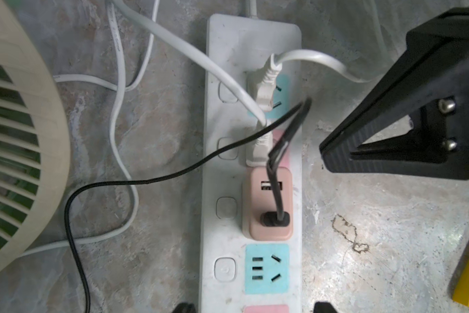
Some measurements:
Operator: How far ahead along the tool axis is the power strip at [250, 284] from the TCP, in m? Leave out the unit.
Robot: 0.057
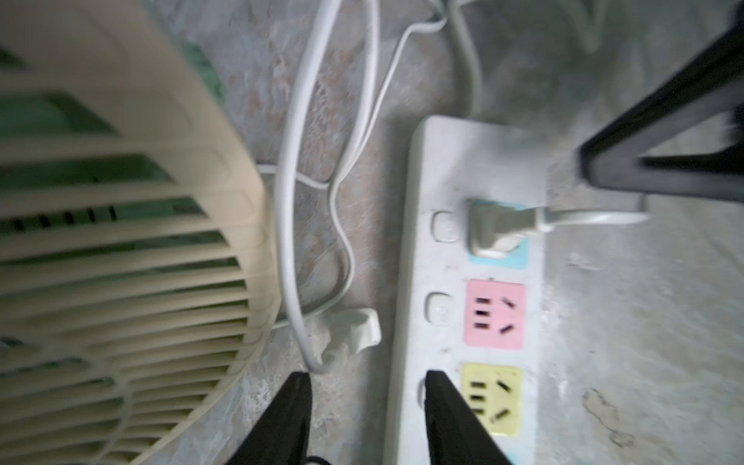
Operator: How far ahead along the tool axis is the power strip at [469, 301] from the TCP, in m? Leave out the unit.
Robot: 0.049
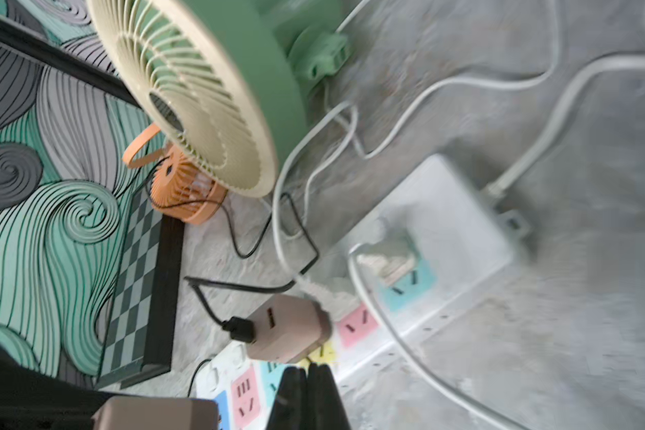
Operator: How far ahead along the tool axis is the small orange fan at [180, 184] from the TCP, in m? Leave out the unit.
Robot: 0.360
